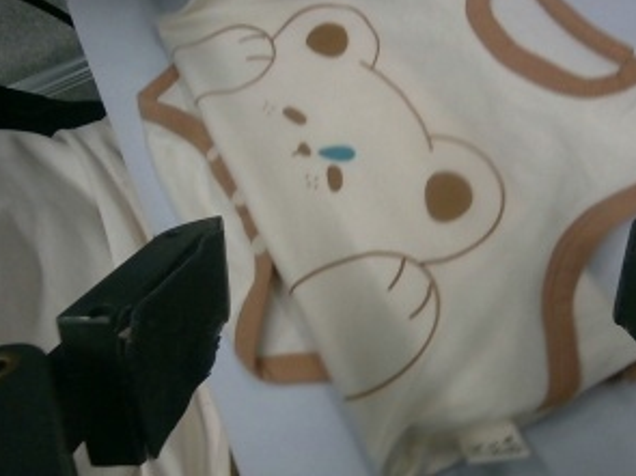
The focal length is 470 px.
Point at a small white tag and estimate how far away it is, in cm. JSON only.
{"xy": [490, 442], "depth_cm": 15.7}
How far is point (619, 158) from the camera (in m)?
0.204
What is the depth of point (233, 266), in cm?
19.7
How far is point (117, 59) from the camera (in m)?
0.267
